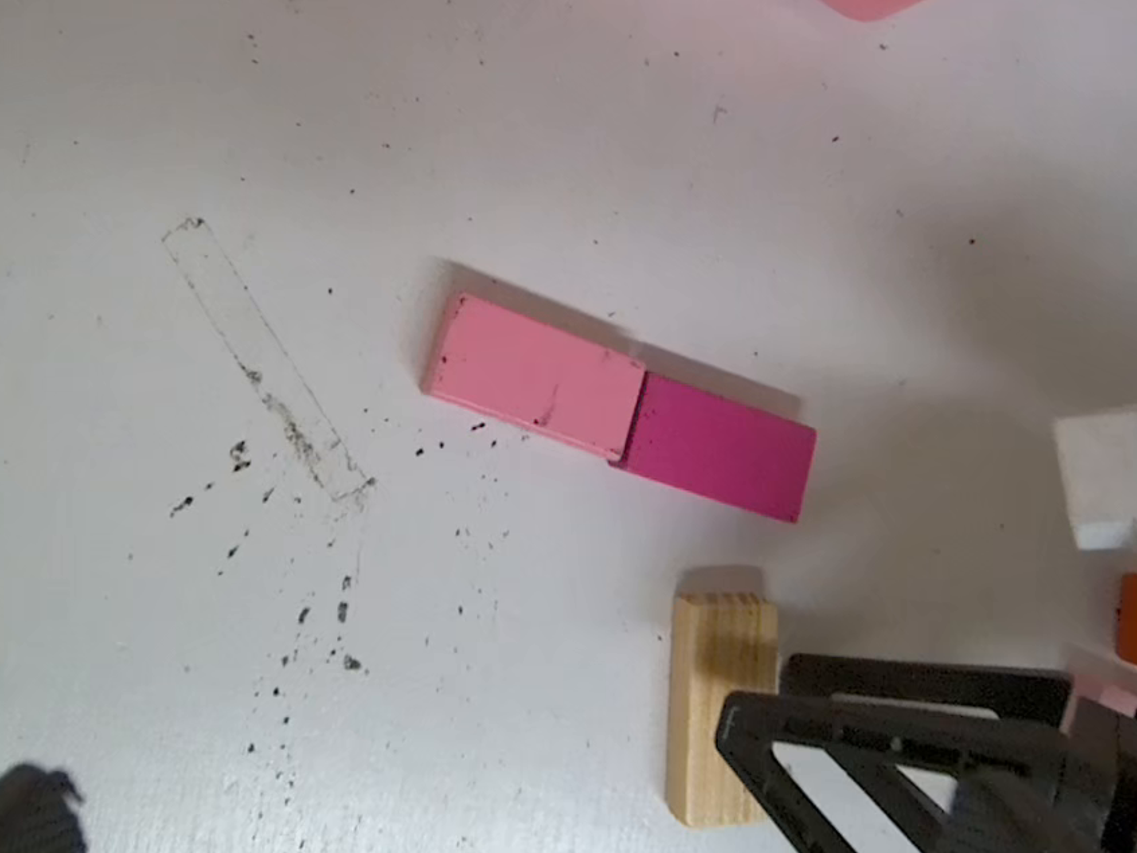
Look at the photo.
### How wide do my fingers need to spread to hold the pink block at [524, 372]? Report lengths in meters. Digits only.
0.027

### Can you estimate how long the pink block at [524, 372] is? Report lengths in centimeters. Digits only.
6.1

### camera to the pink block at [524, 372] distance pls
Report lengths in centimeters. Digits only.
25.3

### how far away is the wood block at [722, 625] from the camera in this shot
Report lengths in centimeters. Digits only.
26.8

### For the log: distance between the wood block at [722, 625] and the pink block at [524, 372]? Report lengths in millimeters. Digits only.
94

